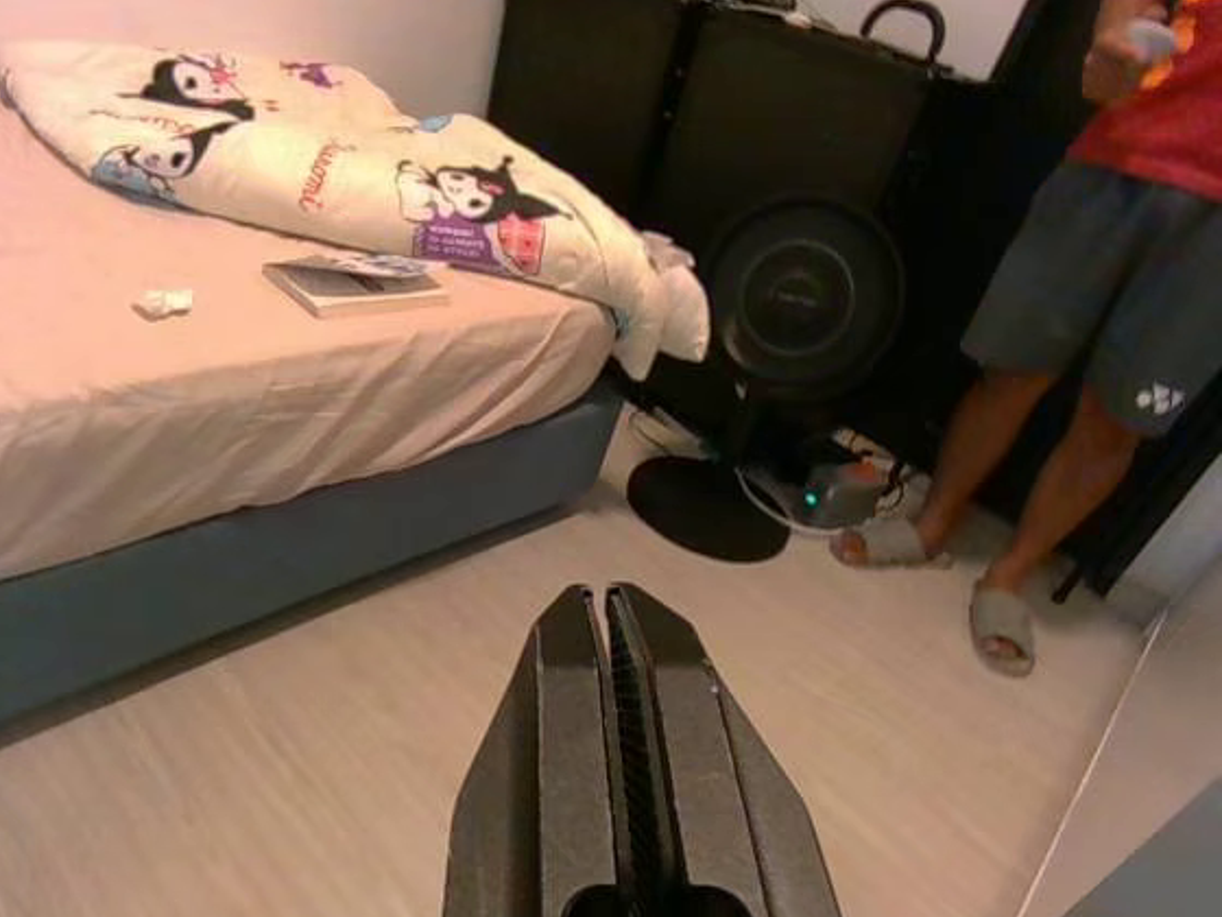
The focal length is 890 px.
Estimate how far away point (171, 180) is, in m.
1.186
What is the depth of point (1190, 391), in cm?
127.0
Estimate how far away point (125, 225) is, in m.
1.143
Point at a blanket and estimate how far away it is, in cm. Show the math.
Position in the image: (284, 145)
Opposite edges: (8, 48), (702, 297)
Size in the image = sqrt((702 - 8)^2 + (297 - 48)^2) = 737 px
Real size: about 111.1 cm
Depth = focal length * real size / size in the image = 890 * 111.1 / 737 = 134.2 cm
